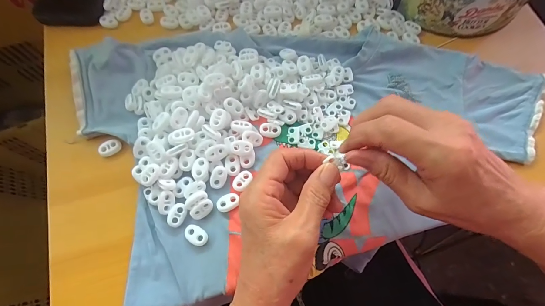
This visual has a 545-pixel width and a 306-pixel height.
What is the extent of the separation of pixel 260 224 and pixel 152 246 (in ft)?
0.400

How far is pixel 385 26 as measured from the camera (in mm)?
339

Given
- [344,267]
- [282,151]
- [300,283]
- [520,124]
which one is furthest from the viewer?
[344,267]

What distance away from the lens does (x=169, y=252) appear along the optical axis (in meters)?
0.253

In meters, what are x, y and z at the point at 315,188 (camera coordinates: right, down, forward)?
(0.033, 0.028, 0.211)

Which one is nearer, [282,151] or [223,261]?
[282,151]

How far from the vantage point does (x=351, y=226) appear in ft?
0.862

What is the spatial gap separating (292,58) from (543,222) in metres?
0.254

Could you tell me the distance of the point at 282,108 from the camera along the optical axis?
0.294 m

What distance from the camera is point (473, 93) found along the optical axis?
0.308 metres

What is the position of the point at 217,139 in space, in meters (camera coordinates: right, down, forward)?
(-0.056, -0.014, 0.281)

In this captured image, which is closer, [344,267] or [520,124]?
[520,124]

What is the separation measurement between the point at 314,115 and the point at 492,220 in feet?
0.573

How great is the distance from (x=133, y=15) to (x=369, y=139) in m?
0.332

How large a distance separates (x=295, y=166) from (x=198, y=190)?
103mm

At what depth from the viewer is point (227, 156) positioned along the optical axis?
281 millimetres

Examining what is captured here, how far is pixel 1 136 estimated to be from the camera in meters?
0.620

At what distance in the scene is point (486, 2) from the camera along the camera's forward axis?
0.294 metres

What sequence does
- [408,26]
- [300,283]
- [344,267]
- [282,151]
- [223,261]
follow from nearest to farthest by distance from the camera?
[300,283], [282,151], [223,261], [408,26], [344,267]

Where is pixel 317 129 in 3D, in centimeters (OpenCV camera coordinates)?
(4.8, -2.5, 29.4)

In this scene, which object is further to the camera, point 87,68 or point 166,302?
point 87,68

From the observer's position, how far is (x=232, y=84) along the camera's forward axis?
0.966 feet

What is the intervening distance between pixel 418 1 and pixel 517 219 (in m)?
0.255
